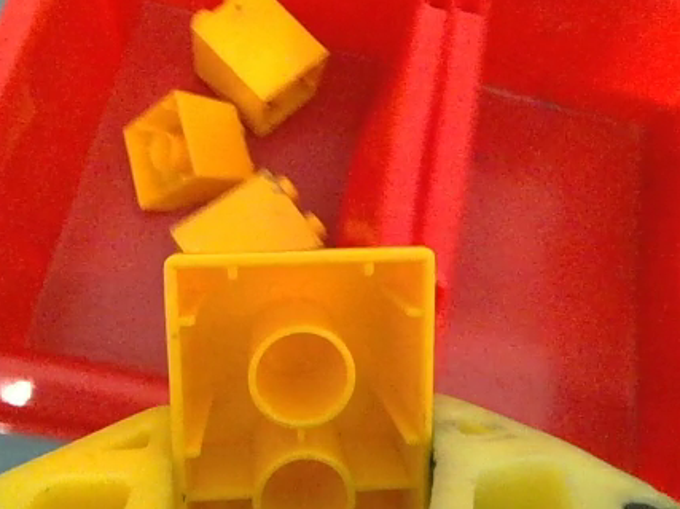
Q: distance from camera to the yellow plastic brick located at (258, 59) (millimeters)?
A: 220 mm
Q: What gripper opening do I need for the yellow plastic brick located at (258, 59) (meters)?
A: 0.050 m
